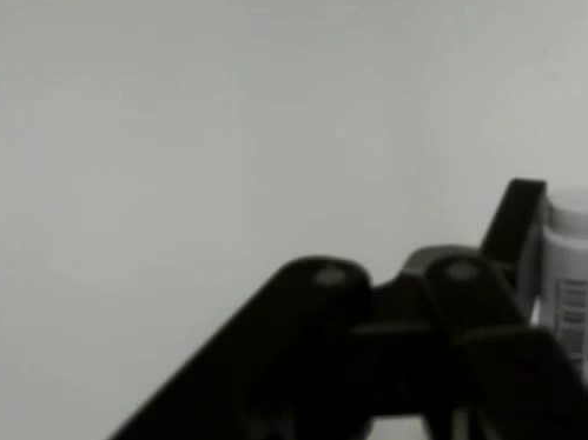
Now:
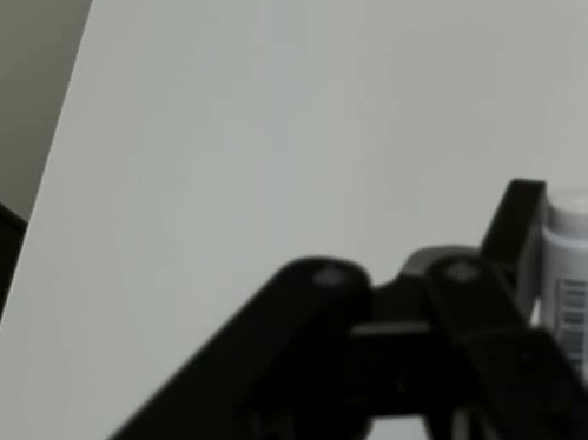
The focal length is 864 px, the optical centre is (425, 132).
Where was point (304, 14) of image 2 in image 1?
out of view
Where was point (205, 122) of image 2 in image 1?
out of view
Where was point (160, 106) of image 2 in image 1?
out of view
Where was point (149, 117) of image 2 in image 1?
out of view
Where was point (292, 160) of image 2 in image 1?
out of view
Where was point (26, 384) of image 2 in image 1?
out of view
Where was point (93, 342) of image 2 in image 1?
out of view
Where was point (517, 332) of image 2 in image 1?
on the gripper
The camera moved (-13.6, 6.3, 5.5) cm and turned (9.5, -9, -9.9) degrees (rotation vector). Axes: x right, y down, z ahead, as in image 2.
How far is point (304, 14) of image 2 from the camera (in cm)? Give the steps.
In image 1: out of view, so can't triangulate
Depth by eye ≈ 58.1 cm
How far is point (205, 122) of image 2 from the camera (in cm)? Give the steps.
In image 1: out of view, so can't triangulate
Depth by eye ≈ 55.2 cm
